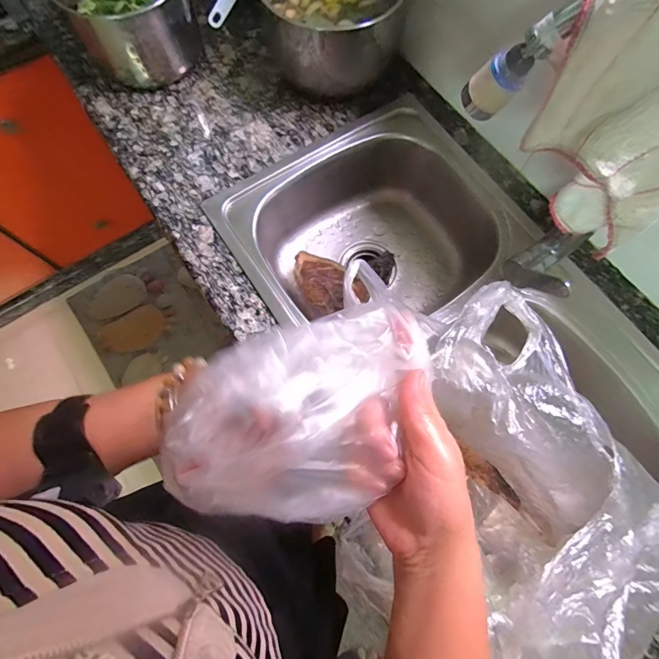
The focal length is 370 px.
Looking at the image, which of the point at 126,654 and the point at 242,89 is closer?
the point at 126,654

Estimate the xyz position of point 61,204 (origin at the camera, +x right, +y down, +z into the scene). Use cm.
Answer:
(-86.5, -40.5, 120.3)

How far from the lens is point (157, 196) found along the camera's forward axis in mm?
609

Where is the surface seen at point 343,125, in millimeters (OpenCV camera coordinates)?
(25, -366, 668)

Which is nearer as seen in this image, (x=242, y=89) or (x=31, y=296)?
(x=242, y=89)

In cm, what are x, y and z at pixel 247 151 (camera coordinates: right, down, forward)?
(-14.1, -30.7, 64.1)

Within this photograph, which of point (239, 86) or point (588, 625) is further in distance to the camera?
point (239, 86)

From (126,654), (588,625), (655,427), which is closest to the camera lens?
(126,654)

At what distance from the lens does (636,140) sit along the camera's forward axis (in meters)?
0.312

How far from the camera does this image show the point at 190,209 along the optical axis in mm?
605

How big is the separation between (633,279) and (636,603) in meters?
0.445

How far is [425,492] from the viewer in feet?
0.734

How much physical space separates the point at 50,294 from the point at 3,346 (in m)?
0.253

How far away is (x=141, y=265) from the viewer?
1416 millimetres

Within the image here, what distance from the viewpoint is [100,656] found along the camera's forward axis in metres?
0.158

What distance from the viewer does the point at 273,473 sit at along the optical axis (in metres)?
0.217

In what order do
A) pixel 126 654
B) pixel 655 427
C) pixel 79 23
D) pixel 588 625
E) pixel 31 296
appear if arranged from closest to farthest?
pixel 126 654 < pixel 588 625 < pixel 655 427 < pixel 79 23 < pixel 31 296

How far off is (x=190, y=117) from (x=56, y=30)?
398 mm

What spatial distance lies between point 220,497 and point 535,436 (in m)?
0.274

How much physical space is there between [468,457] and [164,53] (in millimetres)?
865

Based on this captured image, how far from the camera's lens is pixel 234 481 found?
0.692ft

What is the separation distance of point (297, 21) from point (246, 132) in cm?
20.0

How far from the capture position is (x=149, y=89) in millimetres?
689
